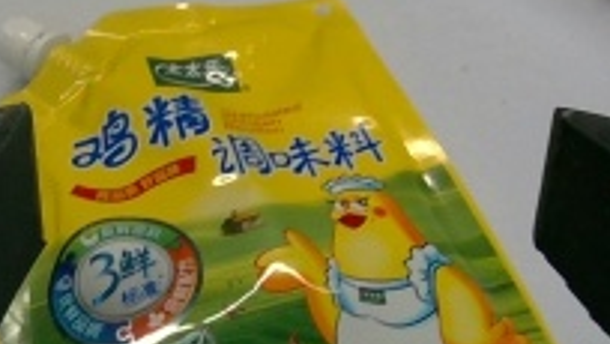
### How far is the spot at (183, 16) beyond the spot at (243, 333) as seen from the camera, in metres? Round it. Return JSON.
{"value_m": 0.09}

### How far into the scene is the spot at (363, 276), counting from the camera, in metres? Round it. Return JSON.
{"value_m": 0.18}

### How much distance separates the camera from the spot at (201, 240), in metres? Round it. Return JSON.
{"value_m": 0.19}

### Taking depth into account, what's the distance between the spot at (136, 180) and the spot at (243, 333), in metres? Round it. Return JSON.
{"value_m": 0.06}

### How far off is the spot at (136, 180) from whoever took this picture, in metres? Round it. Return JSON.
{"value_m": 0.20}

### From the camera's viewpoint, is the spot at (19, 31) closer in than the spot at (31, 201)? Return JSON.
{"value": false}

